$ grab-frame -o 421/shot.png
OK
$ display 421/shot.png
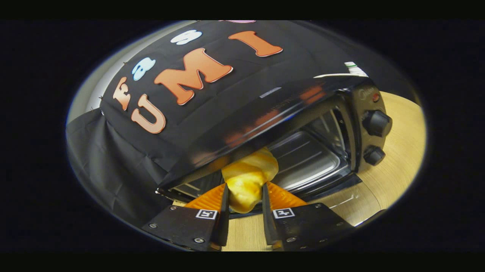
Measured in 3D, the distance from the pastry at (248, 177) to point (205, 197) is 6 cm.
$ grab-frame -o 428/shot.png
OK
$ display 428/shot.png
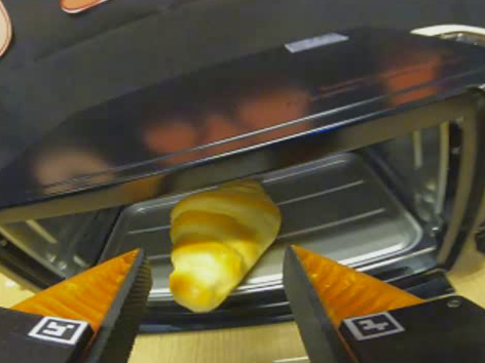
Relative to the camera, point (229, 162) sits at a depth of 11 cm.
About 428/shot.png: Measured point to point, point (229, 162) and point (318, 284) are 7 cm apart.
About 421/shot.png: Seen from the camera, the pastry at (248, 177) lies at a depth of 12 cm.
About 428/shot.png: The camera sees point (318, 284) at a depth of 11 cm.
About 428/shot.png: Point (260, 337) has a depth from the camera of 21 cm.
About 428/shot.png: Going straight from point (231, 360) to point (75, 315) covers 18 cm.
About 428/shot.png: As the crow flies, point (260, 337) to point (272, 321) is 2 cm.
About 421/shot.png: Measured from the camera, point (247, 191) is 11 cm away.
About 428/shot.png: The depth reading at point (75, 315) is 7 cm.
